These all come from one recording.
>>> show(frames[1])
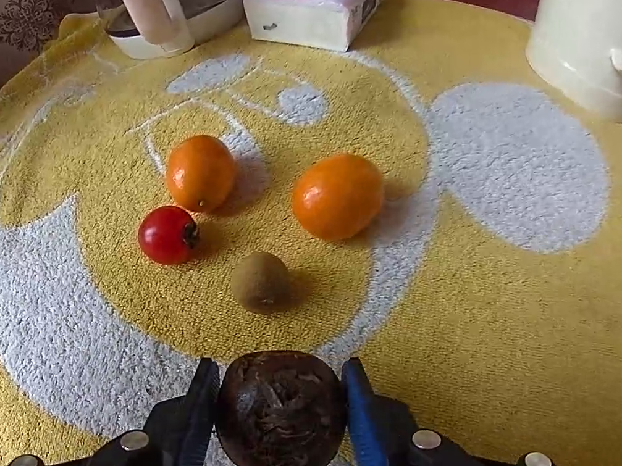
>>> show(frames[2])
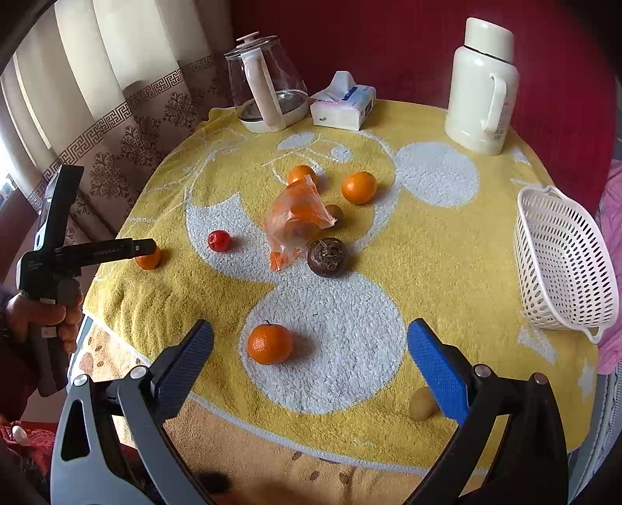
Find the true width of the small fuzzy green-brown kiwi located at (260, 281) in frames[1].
Roughly 0.025m.
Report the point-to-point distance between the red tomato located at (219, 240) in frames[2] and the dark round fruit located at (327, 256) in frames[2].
Roughly 0.129m.
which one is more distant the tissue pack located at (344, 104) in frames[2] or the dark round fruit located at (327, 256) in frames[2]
Looks like the tissue pack.
